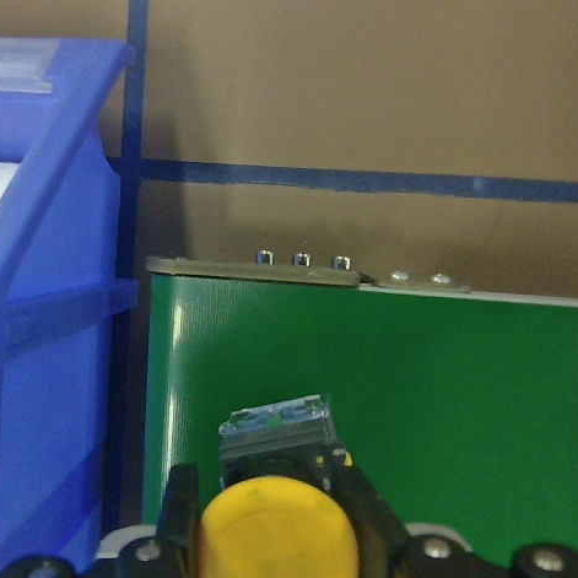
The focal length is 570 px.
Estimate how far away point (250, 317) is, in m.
0.211
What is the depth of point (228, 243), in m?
0.281
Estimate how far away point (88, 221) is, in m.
0.242
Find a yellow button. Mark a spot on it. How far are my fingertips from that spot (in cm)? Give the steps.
Where the fingertips would meet: at (265, 500), depth ≈ 16.0 cm
Yellow button: at (274, 533), depth ≈ 13.3 cm
Forward = object depth - fingertip depth = 13.3 - 16.0 = -2.7 cm
Right of the fingertips ≈ 0.0 cm
Down from the fingertips ≈ -0.2 cm
Distance = sqrt(forward^2 + right^2 + down^2) = sqrt((-2.7)^2 + 0.0^2 + (-0.2)^2) = 2.7 cm
